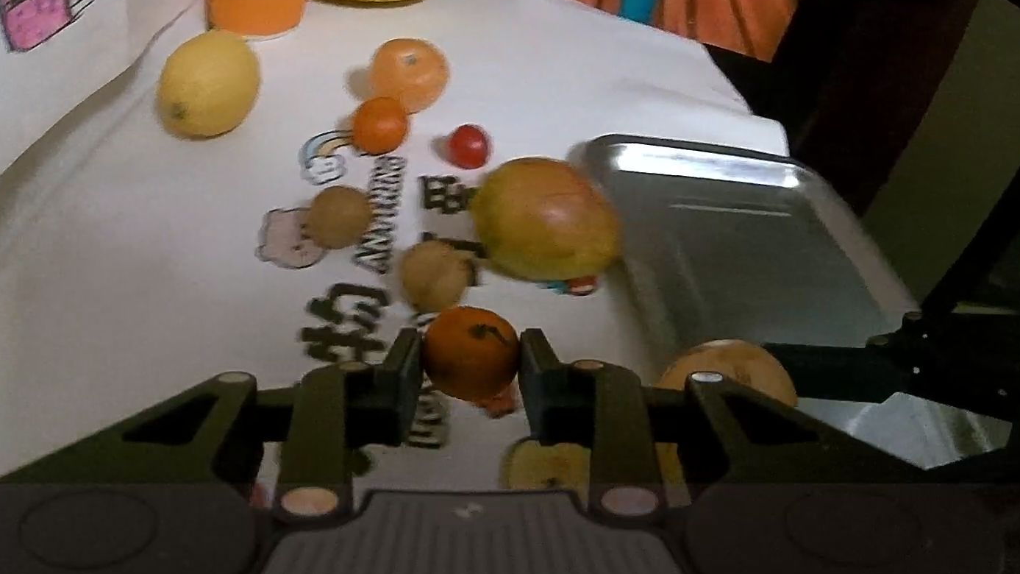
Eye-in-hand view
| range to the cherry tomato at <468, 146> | 29.4 cm. |
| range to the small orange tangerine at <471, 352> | 14.0 cm. |
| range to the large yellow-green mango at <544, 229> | 21.6 cm. |
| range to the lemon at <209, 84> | 24.9 cm. |
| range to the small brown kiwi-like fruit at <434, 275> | 20.9 cm. |
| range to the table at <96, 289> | 18.3 cm. |
